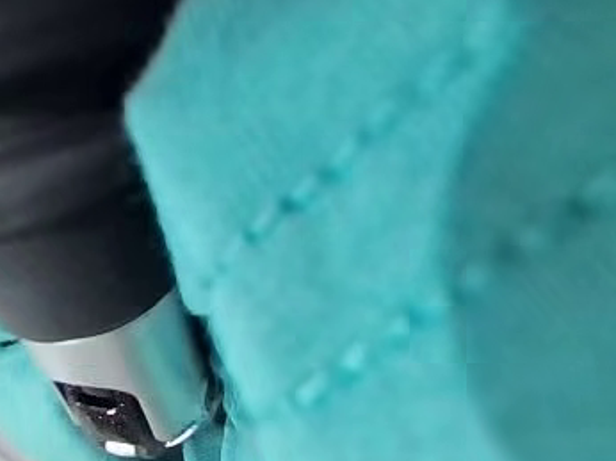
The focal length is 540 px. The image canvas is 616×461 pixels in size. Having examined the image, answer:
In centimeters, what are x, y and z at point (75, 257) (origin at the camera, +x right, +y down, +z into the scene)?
(-2.5, 0.3, 5.4)

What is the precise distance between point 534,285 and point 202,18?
36 millimetres

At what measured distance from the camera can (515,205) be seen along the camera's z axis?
4.6 centimetres

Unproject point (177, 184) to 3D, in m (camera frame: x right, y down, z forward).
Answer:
(-0.013, -0.005, 0.052)

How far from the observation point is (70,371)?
0.062m

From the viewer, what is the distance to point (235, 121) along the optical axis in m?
0.048

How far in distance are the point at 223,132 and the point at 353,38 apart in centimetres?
1.3

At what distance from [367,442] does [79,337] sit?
34 millimetres

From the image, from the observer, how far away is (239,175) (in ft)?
0.161

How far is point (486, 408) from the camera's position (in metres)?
0.048

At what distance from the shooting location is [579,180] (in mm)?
46

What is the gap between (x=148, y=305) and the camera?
6.2cm

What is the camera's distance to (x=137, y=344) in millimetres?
63

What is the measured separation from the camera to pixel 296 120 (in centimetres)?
4.7

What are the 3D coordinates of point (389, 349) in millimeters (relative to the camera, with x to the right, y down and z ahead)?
(7, 11, 49)
